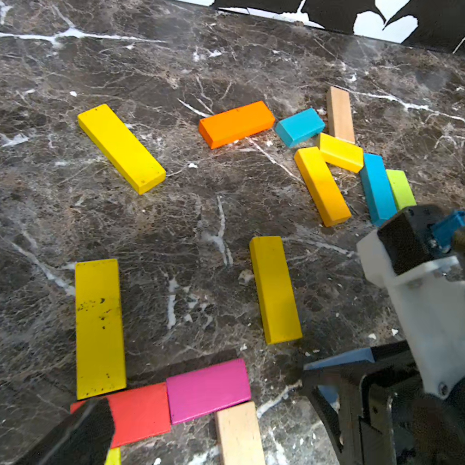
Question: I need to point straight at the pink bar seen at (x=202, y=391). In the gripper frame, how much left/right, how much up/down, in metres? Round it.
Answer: 0.04 m left / 0.11 m down

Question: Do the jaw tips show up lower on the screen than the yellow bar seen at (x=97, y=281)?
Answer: Yes

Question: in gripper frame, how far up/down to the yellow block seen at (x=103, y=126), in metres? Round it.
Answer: 0.04 m up

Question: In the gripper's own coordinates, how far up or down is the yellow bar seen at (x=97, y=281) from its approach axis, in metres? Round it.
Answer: 0.05 m down

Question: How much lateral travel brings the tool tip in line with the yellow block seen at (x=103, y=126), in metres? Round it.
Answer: 0.14 m left

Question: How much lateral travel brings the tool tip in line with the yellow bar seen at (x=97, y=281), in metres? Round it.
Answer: 0.12 m left

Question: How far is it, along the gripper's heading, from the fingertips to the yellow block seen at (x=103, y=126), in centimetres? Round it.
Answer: 24 cm

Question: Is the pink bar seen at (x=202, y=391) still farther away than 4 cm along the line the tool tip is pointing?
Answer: Yes

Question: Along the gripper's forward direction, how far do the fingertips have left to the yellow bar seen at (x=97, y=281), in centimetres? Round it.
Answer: 13 cm

